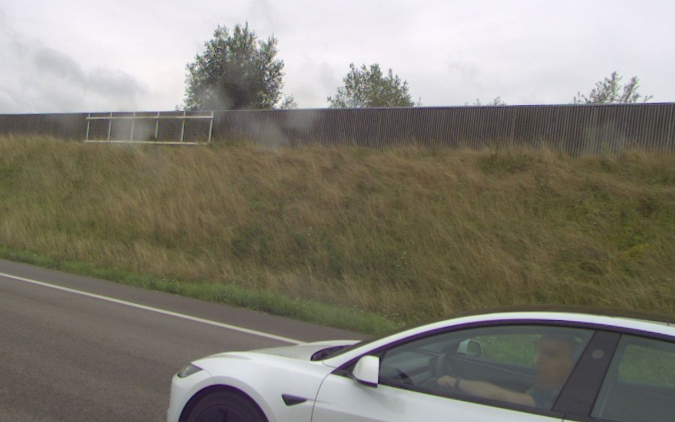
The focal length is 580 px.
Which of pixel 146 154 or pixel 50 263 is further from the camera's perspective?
pixel 146 154

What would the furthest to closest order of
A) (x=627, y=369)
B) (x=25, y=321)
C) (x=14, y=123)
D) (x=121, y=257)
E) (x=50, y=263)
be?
(x=14, y=123) → (x=121, y=257) → (x=50, y=263) → (x=25, y=321) → (x=627, y=369)

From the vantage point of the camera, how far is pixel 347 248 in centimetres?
1903

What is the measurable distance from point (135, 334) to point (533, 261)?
39.3 feet

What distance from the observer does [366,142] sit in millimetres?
27629

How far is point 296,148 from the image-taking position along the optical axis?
2947cm

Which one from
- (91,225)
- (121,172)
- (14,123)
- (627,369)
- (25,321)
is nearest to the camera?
(627,369)

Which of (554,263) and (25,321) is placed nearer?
(25,321)

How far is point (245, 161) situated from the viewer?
27.4m

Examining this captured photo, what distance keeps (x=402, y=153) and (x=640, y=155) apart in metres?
8.62

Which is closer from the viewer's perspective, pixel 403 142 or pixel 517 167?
pixel 517 167

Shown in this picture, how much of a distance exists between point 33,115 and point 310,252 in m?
30.0

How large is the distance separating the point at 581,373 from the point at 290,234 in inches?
713

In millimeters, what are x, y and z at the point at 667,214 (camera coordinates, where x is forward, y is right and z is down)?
(18327, 9914, 141)

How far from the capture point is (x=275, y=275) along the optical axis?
1890cm

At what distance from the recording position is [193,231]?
2237 centimetres

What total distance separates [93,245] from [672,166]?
70.6 feet

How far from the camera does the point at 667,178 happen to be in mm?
19984

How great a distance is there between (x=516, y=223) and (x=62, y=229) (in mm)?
19112

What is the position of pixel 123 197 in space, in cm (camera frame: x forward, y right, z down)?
(2610, -984, -61)

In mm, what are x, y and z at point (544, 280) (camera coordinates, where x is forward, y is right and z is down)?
(16380, 5666, 1865)

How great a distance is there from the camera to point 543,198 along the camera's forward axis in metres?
19.9

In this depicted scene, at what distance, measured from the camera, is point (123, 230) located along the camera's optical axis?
23.6 meters
